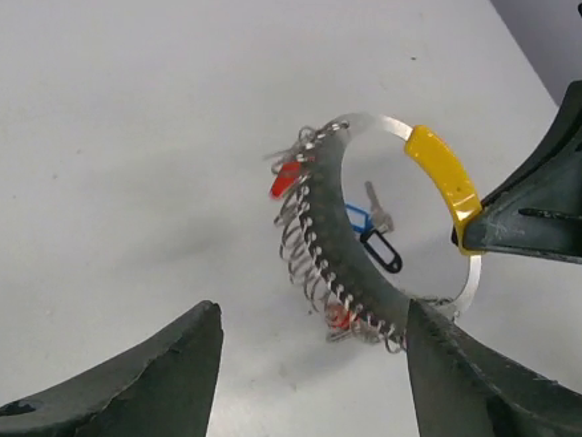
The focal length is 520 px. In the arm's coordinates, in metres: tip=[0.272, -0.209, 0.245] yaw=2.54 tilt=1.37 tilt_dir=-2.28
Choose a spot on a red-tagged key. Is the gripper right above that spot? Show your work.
Red-tagged key: at (290, 172)
Spot straight below the gripper: (151, 417)
Gap right in the picture ≈ 0.021 m
Gap up in the picture ≈ 0.100 m
Picture right, in the arm's axes = (cos(yaw), sin(yaw)) = (cos(2.54), sin(2.54)) = (-0.824, 0.566)
Picture up, in the arm's axes = (-sin(yaw), cos(yaw)) = (-0.566, -0.824)
Move = gap right × picture right + gap up × picture up = 0.021 × (-0.824, 0.566) + 0.100 × (-0.566, -0.824) = (-0.074, -0.071) m
Target = tip + move = (0.272, -0.209) + (-0.074, -0.071) = (0.198, -0.280) m
Distance to move = √((-0.074)² + (-0.071)²) = 0.103 m
Lined up (within 0.02 m)? 0.103 ≥ 0.02, so no
